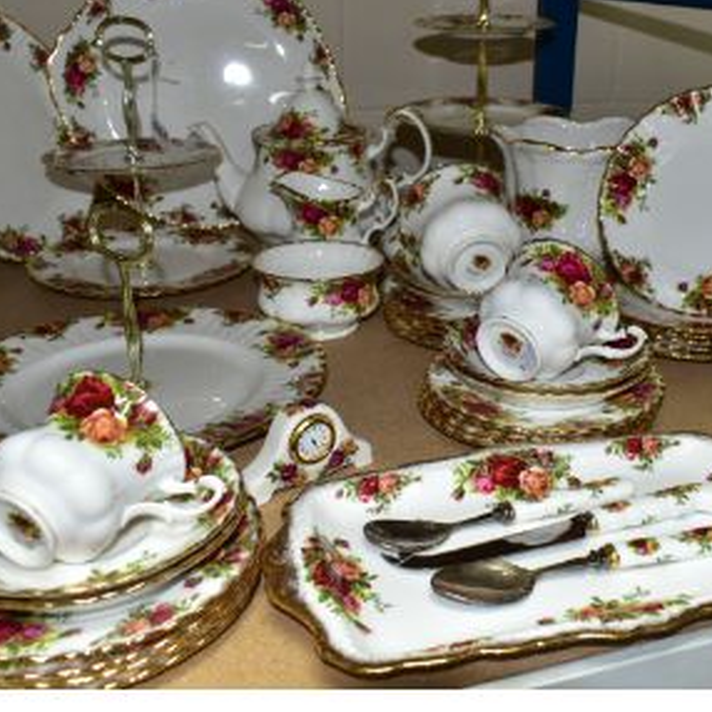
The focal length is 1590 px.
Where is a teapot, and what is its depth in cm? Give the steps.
Position in the image: (307, 153)
Endpoints: (217, 187), (416, 115)
Apparent size = √((416 - 217)² + (187 - 115)²) = 212 px
True size ≈ 15.0 cm
Distance from the camera = focal length × true size / apparent size = 1590 × 15.0 / 212 = 112.5 cm
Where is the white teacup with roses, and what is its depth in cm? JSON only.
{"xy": [88, 474], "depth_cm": 70.8}
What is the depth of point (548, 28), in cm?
133.0
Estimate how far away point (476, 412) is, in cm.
89.3
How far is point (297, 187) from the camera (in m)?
1.106
